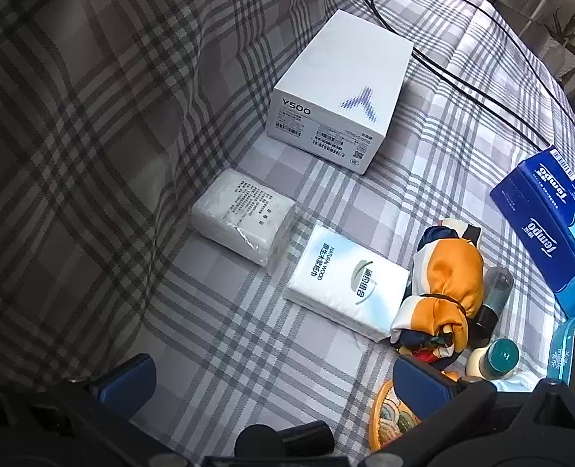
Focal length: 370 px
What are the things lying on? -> They are lying on a grey and white plaid cloth.
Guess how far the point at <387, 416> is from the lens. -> 186mm
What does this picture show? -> A gripper's view of a plaid cloth holding a white Y500 box, small white packs, an orange and dark bundled item, a blue box and other small objects.
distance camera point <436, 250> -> 230mm
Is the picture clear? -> Yes, it is mostly sharp and well lit, though the folds of cloth on the left are darker.
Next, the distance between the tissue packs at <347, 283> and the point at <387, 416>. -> 87mm
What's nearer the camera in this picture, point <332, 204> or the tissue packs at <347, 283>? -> the tissue packs at <347, 283>
